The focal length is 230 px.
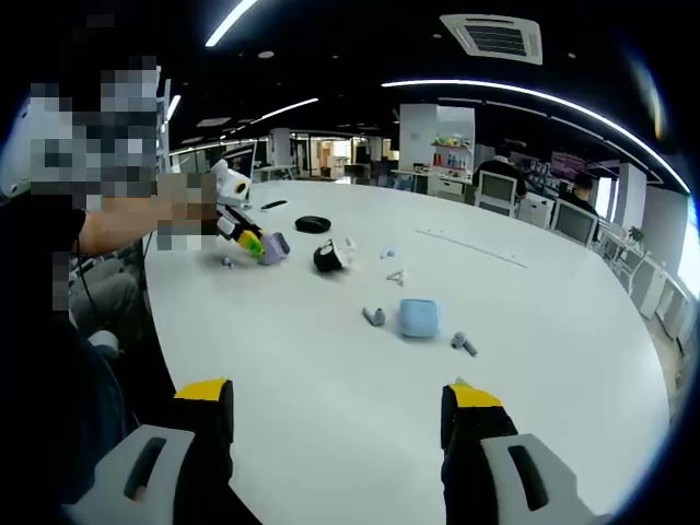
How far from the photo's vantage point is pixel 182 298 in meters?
0.300

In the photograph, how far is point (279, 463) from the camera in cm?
12.2

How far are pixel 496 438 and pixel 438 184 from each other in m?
3.083

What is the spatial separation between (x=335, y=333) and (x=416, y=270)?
0.635 feet

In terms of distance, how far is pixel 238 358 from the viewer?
211 mm

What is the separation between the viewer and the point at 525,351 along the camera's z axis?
0.649 feet

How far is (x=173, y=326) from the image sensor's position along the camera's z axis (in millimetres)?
244

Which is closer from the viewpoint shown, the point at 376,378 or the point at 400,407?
the point at 400,407

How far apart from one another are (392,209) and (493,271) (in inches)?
17.84

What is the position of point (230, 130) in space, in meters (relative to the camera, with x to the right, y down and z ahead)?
(-3.001, -3.973, 4.791)

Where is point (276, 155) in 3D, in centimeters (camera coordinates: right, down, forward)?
(-174.0, -325.5, 539.6)

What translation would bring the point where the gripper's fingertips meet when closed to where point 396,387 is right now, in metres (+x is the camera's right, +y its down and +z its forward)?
(0.037, 0.042, 0.056)

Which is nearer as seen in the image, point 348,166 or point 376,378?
point 376,378

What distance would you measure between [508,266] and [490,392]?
13.03 inches

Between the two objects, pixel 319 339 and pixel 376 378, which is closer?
pixel 376 378

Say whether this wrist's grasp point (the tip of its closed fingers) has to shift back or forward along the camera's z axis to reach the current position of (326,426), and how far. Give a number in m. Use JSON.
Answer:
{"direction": "forward", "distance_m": 0.025}

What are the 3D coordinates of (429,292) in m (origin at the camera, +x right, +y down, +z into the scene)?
(0.125, 0.022, 0.312)

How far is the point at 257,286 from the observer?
13.02 inches

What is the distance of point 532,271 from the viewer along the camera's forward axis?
1.199ft

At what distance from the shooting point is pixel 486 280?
0.339 meters

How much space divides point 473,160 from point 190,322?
418.6 cm

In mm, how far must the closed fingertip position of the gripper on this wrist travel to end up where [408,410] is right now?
78

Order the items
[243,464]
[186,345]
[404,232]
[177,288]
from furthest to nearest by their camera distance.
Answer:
[404,232], [177,288], [186,345], [243,464]

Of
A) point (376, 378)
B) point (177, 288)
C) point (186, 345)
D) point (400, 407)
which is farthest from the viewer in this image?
point (177, 288)

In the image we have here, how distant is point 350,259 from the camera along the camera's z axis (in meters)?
0.384

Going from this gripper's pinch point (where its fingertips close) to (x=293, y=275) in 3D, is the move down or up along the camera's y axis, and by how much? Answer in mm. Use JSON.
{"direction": "up", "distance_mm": 59}

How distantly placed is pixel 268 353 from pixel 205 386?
136 millimetres
